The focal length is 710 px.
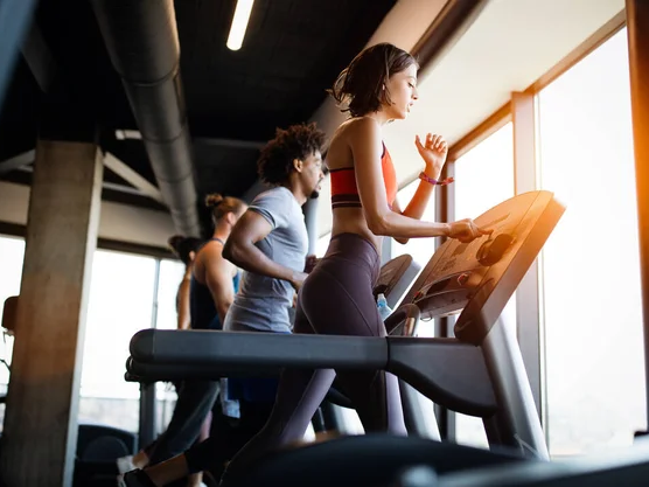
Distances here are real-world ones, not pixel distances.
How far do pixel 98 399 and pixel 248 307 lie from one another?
6.84 metres

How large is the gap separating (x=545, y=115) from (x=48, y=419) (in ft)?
12.1

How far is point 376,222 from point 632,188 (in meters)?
1.71

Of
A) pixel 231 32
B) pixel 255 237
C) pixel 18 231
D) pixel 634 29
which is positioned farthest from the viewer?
pixel 18 231

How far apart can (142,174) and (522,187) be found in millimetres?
5115

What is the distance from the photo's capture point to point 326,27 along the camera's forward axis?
14.6ft

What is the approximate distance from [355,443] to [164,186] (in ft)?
19.1

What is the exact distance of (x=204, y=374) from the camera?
143cm

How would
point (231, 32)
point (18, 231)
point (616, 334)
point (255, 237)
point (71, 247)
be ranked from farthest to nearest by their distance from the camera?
point (18, 231)
point (71, 247)
point (231, 32)
point (616, 334)
point (255, 237)

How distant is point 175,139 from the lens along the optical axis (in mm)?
5121

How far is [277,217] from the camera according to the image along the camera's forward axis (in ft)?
7.36

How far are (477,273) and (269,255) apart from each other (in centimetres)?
97

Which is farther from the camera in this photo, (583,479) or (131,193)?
(131,193)

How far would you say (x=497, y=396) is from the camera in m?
1.29

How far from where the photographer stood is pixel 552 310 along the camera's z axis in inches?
133

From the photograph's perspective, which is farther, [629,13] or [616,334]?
[616,334]

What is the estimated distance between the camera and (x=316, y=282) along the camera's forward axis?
1.60m

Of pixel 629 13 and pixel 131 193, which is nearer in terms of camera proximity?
pixel 629 13

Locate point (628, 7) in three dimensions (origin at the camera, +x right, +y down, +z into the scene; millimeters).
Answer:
(781, -606, 1823)

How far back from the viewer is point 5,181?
8.17 metres

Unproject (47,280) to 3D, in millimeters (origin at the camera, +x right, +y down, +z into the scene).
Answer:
(-1949, 263, 4939)

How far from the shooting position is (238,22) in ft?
12.1

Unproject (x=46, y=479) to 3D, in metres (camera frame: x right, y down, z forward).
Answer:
(-1.83, 1.55, 4.62)
